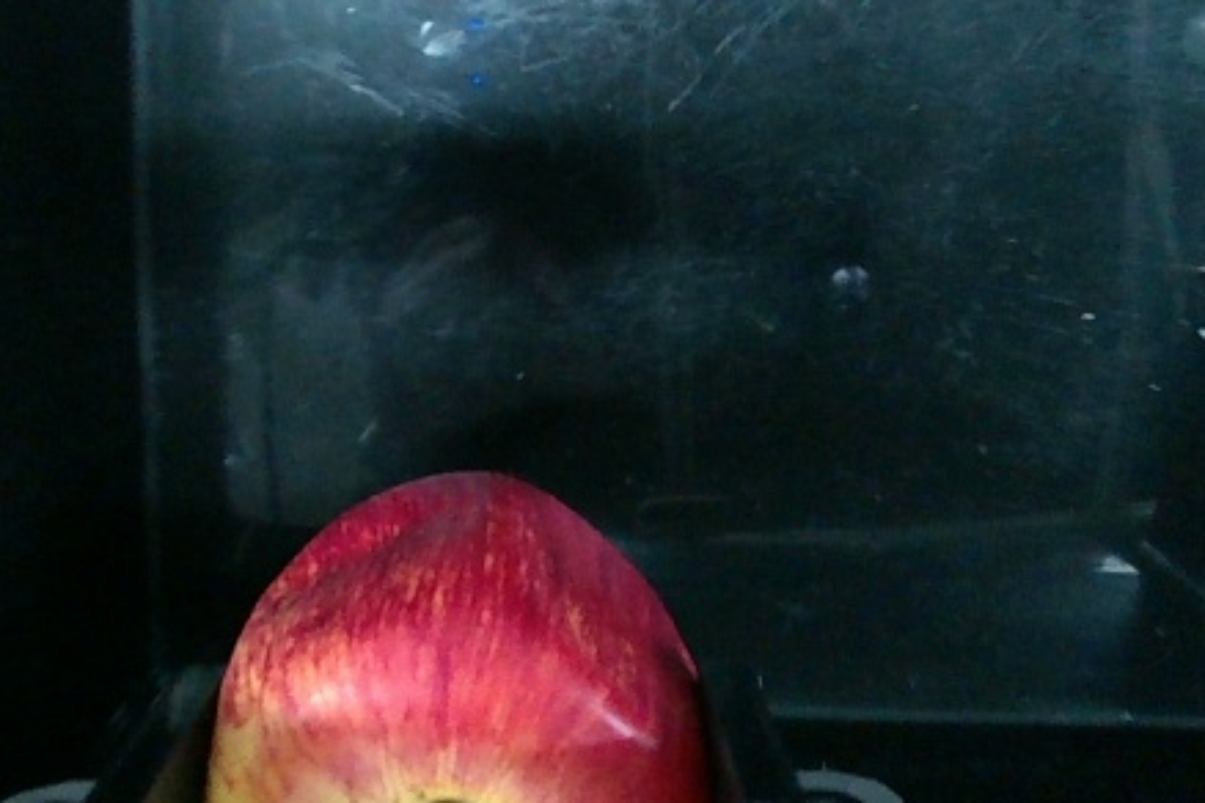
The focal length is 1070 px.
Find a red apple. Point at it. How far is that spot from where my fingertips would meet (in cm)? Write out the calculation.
Where the fingertips would meet: pixel (467, 709), depth ≈ 16.4 cm
Red apple: pixel (458, 694), depth ≈ 12.9 cm
Ahead = object depth - fingertip depth = 12.9 - 16.4 = -3.5 cm
Right of the fingertips ≈ 0.1 cm
Down from the fingertips ≈ -1.5 cm
Straight-line distance = √(ahead² + right² + down²) = √((-3.5)² + 0.1² + (-1.5)²) = 3.8 cm
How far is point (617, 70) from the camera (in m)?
0.214
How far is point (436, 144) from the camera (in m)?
0.216
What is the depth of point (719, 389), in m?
0.234
